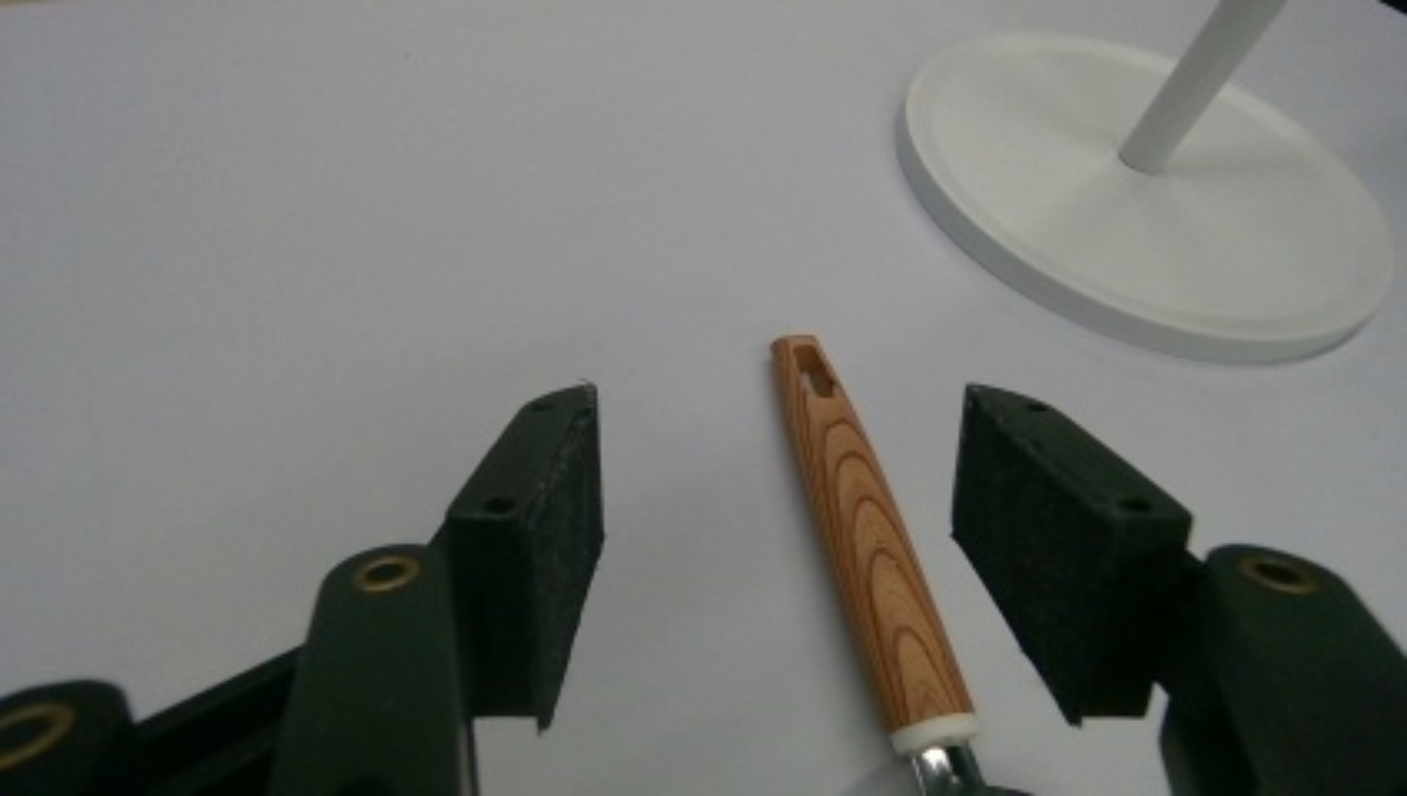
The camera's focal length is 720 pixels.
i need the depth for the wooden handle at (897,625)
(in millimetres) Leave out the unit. 165
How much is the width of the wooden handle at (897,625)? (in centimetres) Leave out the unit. 1.9
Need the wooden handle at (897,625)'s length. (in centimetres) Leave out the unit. 11.7
